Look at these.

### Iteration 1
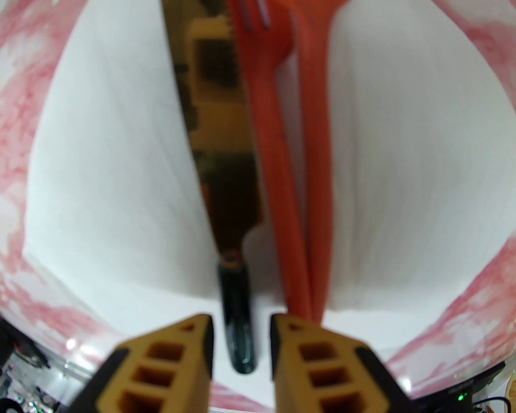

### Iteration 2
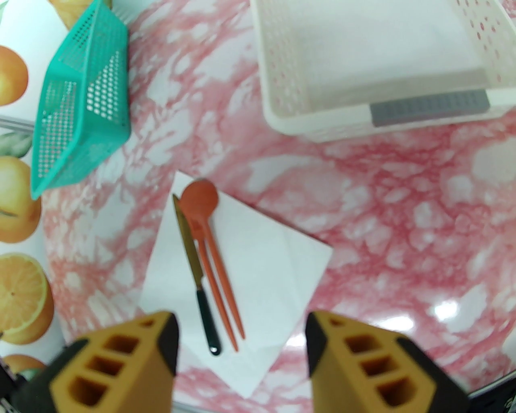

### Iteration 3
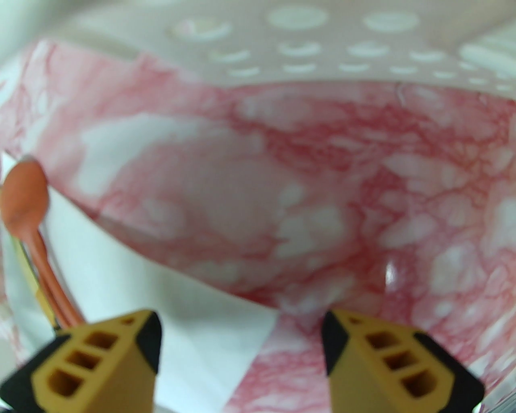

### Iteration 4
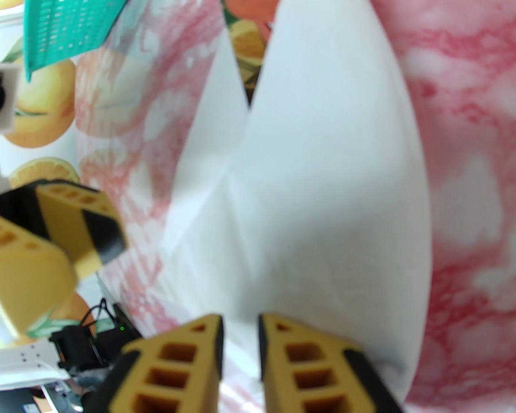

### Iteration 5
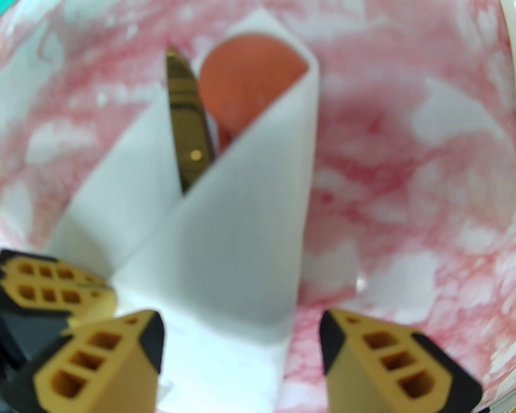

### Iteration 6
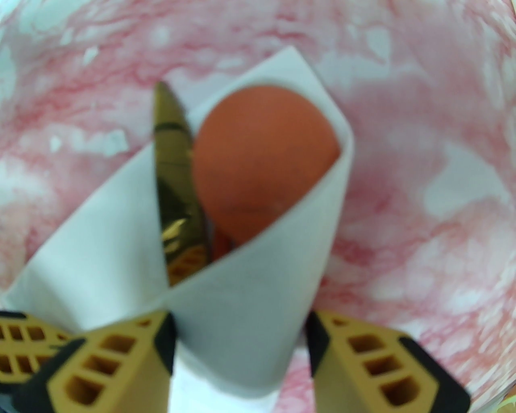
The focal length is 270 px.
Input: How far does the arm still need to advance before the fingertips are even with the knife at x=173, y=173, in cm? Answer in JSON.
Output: {"estimate_cm": 1.6}
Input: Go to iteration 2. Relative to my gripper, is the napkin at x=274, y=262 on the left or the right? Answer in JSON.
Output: {"estimate": "right"}
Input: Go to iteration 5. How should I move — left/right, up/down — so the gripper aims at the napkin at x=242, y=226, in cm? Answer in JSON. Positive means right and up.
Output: {"right_cm": -0.2, "up_cm": 2.6}
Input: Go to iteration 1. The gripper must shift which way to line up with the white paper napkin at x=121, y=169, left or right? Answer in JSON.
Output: {"estimate": "left"}
